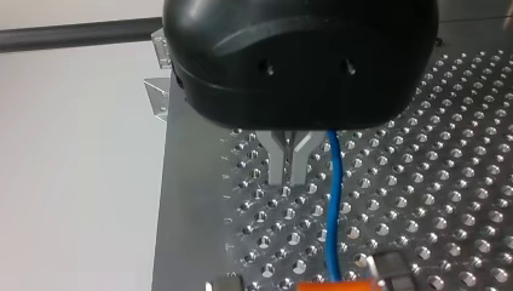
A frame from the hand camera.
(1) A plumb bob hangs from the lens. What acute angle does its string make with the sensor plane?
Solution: About 46°.
